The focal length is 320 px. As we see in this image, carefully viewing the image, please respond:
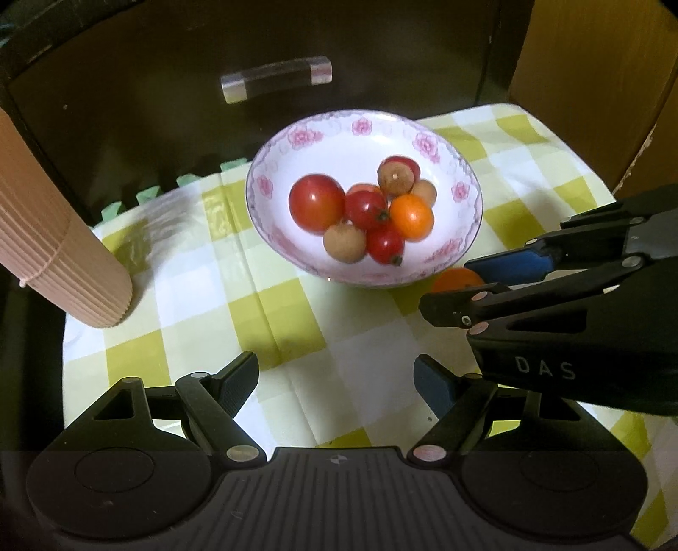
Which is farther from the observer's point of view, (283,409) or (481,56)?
(481,56)

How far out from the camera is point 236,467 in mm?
57

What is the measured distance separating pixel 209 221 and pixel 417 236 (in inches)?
6.82

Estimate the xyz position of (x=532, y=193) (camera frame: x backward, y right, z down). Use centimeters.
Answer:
(-27.2, 20.0, -9.7)

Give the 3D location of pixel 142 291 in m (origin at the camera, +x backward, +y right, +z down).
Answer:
(-0.224, -0.161, 0.004)

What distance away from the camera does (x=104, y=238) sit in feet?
0.804

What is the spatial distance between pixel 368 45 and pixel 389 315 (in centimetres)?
23.5

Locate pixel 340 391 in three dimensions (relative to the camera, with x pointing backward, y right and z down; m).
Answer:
(-0.197, 0.002, 0.067)

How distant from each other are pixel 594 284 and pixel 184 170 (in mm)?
327

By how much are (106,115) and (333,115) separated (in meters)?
0.211

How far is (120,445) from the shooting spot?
54mm

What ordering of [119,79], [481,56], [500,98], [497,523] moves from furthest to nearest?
[500,98]
[481,56]
[119,79]
[497,523]

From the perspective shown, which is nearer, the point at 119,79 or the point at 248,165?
the point at 119,79

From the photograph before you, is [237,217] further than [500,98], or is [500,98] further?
[500,98]

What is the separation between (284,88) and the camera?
223 millimetres

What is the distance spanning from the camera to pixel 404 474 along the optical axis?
0.176ft

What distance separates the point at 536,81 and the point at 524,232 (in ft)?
2.431

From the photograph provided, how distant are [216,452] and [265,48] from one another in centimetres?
27.1

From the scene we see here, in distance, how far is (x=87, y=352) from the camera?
0.196 m

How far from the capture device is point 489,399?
3.24 inches

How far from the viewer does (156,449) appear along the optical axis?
0.183 ft

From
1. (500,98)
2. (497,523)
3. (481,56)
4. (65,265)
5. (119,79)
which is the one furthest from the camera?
(500,98)

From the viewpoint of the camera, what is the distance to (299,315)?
0.721 ft
